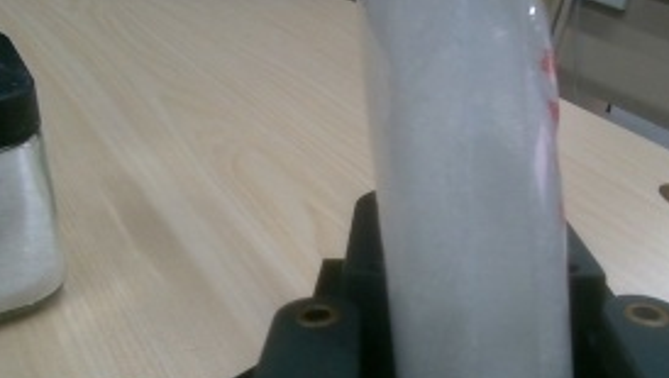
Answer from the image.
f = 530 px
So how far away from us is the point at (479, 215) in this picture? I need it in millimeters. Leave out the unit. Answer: 64
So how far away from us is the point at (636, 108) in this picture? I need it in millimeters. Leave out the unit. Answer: 1485
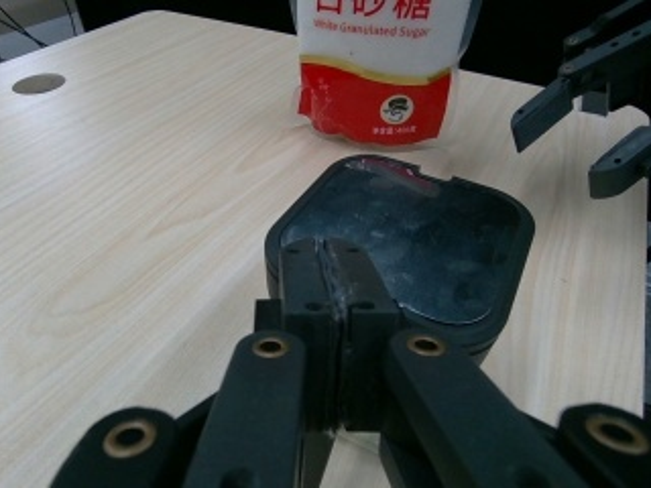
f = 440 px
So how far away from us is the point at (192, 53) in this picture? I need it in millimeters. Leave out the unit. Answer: 485
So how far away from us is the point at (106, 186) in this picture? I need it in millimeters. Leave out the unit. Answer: 298
